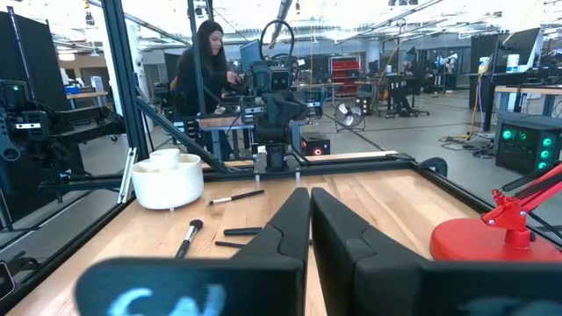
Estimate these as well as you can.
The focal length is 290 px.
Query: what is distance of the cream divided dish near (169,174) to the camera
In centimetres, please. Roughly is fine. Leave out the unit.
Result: 57
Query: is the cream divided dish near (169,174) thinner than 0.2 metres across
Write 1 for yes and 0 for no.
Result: 1
